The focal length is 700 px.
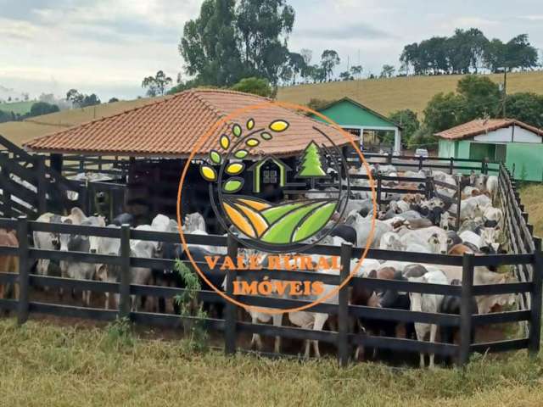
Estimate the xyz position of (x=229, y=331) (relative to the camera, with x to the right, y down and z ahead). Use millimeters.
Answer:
(-404, 1227, 6766)

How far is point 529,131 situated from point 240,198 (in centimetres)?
2449

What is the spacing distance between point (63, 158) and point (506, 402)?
507 inches

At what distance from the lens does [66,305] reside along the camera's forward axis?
762cm

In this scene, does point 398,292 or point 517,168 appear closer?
point 398,292

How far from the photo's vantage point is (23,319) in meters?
7.48

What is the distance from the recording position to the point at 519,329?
7.65m

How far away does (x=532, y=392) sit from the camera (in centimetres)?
568

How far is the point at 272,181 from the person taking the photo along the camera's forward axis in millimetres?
14906

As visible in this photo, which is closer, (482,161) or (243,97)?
(243,97)

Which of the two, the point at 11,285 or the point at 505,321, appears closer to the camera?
the point at 505,321

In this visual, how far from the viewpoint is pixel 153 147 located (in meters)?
13.8

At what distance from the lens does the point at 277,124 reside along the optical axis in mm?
15258

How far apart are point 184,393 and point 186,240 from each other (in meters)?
1.63

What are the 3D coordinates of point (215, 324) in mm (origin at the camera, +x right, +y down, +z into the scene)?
(-552, 1182, 6883)

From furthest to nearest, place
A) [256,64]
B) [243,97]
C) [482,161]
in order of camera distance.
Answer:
[256,64], [482,161], [243,97]

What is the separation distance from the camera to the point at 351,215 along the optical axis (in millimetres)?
13008

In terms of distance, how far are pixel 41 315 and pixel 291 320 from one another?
286 cm

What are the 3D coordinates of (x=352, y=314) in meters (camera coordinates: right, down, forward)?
(0.75, 1.03, 6.54)

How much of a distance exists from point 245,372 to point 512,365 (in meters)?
2.38

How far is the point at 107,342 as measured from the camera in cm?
685

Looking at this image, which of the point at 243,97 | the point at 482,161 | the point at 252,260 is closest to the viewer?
the point at 252,260

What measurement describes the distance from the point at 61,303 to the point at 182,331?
7.02 ft
